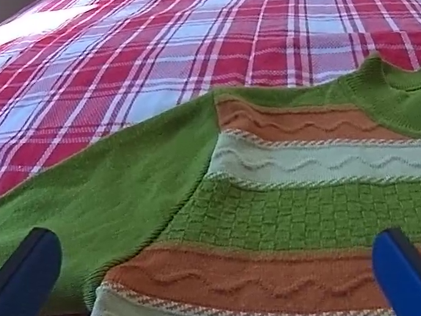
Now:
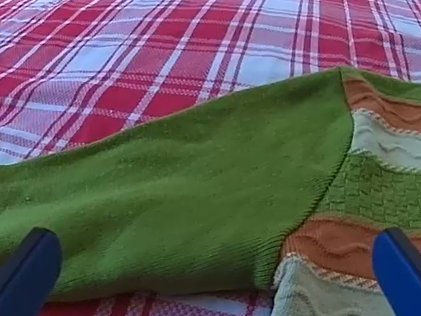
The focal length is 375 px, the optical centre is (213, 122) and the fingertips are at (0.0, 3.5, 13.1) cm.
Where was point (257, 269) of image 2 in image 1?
[85, 296]
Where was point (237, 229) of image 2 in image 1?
[76, 262]
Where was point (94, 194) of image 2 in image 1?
out of view
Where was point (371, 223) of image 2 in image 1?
[211, 249]
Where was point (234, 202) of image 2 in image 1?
[86, 238]
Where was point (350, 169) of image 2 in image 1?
[200, 195]
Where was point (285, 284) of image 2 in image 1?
[94, 309]
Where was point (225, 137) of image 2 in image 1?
[98, 178]
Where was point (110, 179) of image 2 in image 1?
[6, 226]
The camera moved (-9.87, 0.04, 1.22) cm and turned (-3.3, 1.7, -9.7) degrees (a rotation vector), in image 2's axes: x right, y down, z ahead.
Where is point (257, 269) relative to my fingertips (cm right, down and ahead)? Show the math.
Match in image 1: (85, 296)
Lens distortion: too large to triangulate
Depth by eye ~ 15.4 cm
Right of the camera ~ 1.9 cm
Down from the camera ~ 6.4 cm
Offset = (right, down, depth) - fingertips = (1.9, 6.4, 15.4) - (0.0, 3.5, 13.1) = (1.9, 2.9, 2.3) cm
Between the fingers? no
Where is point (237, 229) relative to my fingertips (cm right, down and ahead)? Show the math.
Match in image 1: (76, 262)
Lens distortion: too large to triangulate
Depth by eye ~ 17.1 cm
Right of the camera ~ 1.2 cm
Down from the camera ~ 5.0 cm
Offset = (right, down, depth) - fingertips = (1.2, 5.0, 17.1) - (0.0, 3.5, 13.1) = (1.2, 1.5, 4.0) cm
Between the fingers? no
